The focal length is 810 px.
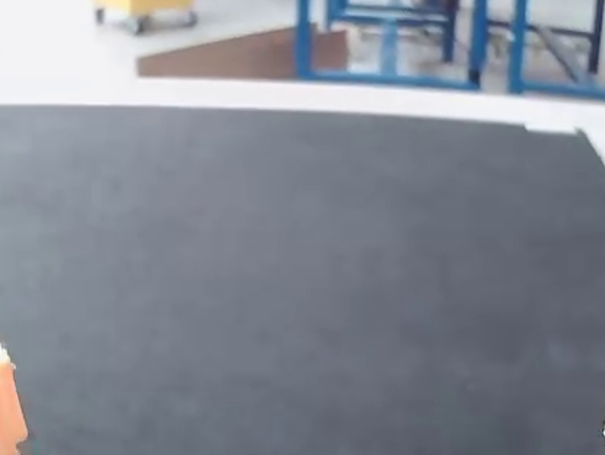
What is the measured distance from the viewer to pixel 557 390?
0.47m

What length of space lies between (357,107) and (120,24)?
479.3 cm

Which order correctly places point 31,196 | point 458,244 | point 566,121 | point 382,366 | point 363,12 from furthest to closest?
point 363,12 → point 566,121 → point 31,196 → point 458,244 → point 382,366

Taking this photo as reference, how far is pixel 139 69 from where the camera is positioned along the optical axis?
2984 mm

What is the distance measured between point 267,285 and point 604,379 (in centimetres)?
25.2

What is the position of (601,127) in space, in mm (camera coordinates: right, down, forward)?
(396, -134, 996)

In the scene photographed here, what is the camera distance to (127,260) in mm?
617

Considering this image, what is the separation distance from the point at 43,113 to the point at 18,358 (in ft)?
1.80

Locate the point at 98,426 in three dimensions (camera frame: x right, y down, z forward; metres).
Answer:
(-0.116, 0.113, 0.433)

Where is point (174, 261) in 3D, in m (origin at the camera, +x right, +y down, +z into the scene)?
(-0.099, 0.026, 0.616)

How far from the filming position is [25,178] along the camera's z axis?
0.77 meters

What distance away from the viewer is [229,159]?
817mm

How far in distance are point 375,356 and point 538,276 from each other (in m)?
0.17

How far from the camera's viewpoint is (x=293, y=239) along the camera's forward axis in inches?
25.80

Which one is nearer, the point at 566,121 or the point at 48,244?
the point at 48,244

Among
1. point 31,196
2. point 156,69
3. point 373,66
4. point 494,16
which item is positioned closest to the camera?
point 31,196

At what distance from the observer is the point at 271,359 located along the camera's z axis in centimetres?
50.1

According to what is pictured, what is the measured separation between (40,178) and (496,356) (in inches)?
19.08

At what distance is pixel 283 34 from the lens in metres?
3.42

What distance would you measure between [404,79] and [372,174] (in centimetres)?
254.3

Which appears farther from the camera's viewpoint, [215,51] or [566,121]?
[215,51]

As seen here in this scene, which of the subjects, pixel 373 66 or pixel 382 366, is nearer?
pixel 382 366

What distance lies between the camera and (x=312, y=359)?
501 mm
